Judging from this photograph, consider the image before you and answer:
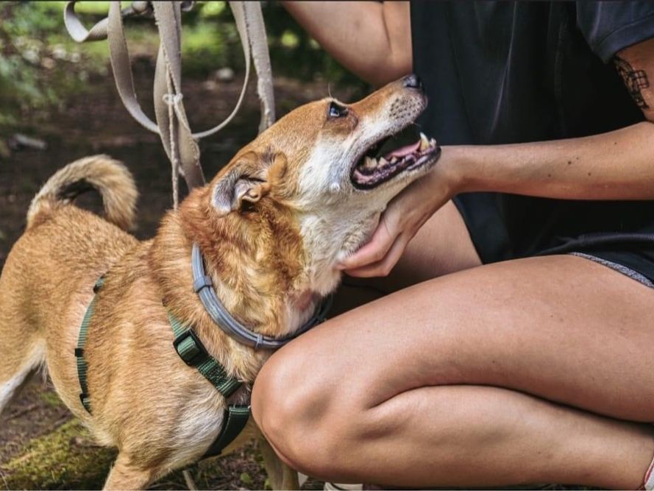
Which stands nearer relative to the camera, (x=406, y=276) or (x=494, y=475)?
(x=494, y=475)

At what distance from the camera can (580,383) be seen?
2.26 metres

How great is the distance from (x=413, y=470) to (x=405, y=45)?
1576 millimetres

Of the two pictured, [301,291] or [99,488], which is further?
[99,488]

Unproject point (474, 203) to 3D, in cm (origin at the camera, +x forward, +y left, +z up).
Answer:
(295, -47, 13)

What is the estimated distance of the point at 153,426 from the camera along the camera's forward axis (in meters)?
2.39

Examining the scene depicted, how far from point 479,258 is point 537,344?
2.26ft

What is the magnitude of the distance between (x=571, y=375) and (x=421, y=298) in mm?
410

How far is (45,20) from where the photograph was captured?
7206mm

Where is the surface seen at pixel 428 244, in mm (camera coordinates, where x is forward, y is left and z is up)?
(2844, -314, 2)

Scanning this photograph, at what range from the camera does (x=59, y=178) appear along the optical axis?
3.31 metres

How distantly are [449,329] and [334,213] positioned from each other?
1.52ft

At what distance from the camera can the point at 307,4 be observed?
3.14 meters

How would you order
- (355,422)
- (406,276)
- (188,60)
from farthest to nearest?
(188,60)
(406,276)
(355,422)

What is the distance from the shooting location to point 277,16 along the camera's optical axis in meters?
5.46

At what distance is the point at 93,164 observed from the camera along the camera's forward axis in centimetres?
330

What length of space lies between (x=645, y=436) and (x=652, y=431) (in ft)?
0.09

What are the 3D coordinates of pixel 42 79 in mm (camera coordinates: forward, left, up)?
(8149, 2529, 1477)

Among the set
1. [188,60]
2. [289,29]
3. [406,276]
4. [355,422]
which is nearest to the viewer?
[355,422]

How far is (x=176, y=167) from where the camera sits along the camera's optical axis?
292cm

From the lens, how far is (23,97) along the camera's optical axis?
24.0 ft

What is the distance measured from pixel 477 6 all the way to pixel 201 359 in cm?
137
